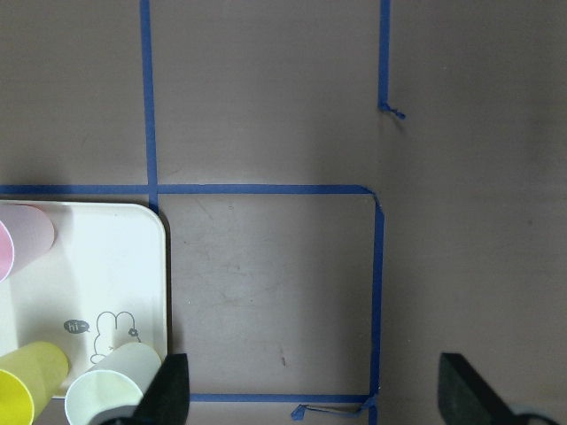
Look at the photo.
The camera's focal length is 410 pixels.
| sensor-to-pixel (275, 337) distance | 45.5 centimetres |
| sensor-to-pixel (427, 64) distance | 41.4 centimetres |
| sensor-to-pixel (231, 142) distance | 42.6 centimetres |
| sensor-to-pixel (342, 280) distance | 44.6 centimetres |
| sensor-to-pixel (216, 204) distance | 43.6 centimetres |
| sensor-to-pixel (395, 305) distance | 44.9 centimetres |
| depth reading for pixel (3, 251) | 42.2 centimetres |
